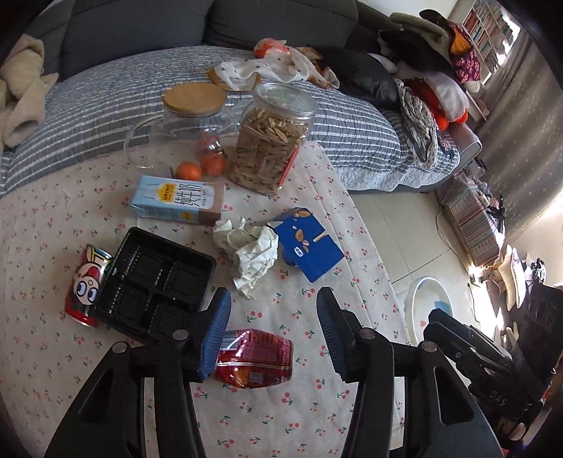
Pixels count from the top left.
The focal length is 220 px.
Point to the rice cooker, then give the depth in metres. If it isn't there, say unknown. unknown
Give a pixel on the wooden lid, and its distance along the optical axis in metres. If it isn't there, say unknown. (195,98), 0.210 metres
Could you estimate how far the black plastic tray is from the camera? (Unit: metres) Just the number. If it isn't there, say unknown. 0.215
does the striped bed cover at (352,116) sit further than 0.75 metres away from the lens
Return a boolean. If it isn't there, say unknown. false
